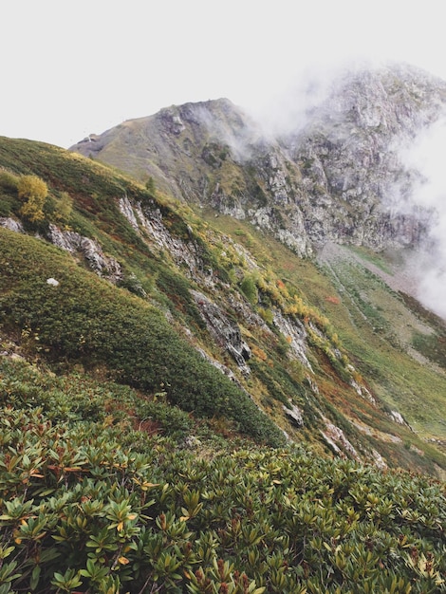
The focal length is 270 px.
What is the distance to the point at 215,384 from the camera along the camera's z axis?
55.6 ft

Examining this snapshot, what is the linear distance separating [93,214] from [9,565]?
35.4 meters

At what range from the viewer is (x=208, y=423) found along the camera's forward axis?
14359mm

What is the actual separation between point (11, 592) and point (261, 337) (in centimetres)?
3832

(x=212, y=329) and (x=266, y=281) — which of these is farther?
(x=266, y=281)

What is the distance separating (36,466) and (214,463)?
372cm

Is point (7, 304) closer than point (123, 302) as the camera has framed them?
Yes

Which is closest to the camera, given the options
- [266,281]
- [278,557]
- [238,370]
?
[278,557]

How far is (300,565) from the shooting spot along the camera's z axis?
144 inches

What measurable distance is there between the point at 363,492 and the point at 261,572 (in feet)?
11.5

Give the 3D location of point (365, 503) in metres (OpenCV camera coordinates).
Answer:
(2.80, 4.04, 5.38)

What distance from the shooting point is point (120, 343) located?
1516 centimetres

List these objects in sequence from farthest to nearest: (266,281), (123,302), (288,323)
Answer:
1. (266,281)
2. (288,323)
3. (123,302)

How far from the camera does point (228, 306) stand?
3844cm

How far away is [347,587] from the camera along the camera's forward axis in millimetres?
3291

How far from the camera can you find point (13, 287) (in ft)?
48.3

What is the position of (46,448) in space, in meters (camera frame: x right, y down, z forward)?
(-2.69, 2.30, 4.18)

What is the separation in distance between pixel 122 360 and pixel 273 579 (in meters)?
12.9

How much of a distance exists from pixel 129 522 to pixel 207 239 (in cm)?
6781

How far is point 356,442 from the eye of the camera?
32.3 meters

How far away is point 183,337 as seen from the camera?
2219cm

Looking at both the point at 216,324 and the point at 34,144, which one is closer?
the point at 216,324

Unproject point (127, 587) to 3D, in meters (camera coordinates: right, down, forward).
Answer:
(-1.09, 3.32, 3.13)
